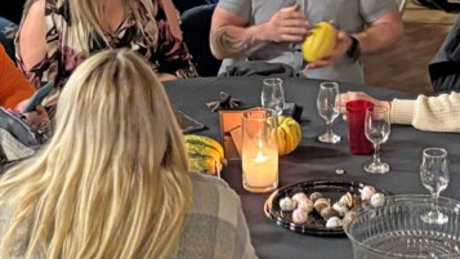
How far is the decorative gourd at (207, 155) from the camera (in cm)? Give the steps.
Endpoints: (204, 136), (204, 174)
Real size ≈ 9.3 cm
Size in the image = 174 - 136 = 38 px
Focal length ≈ 1160 px
Depth = focal length * real size / size in the image = 1160 * 9.3 / 38 = 283.9 cm
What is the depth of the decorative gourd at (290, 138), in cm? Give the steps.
Endpoints: (285, 115), (285, 156)
Real size ≈ 10.3 cm
Size in the image = 156 - 115 = 41 px
Depth = focal length * real size / size in the image = 1160 * 10.3 / 41 = 291.4 cm
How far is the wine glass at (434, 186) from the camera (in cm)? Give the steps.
Endpoints: (434, 147), (434, 224)
Real size ≈ 17.3 cm
Size in the image = 224 - 147 = 77 px
Depth = focal length * real size / size in the image = 1160 * 17.3 / 77 = 260.6 cm
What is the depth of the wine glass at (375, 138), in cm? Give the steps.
Endpoints: (377, 104), (376, 174)
Real size ≈ 17.3 cm
Size in the image = sqrt((377 - 376)^2 + (174 - 104)^2) = 70 px
Depth = focal length * real size / size in the image = 1160 * 17.3 / 70 = 286.7 cm
